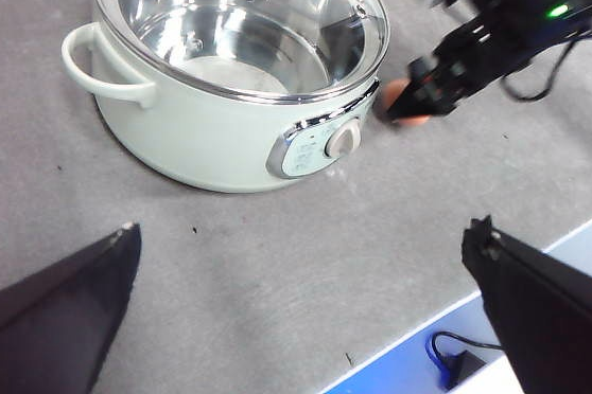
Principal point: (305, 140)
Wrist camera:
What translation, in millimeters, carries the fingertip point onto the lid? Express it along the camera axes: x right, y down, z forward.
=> -124, -156, 317
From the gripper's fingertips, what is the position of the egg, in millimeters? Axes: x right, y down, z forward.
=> 96, -78, 397
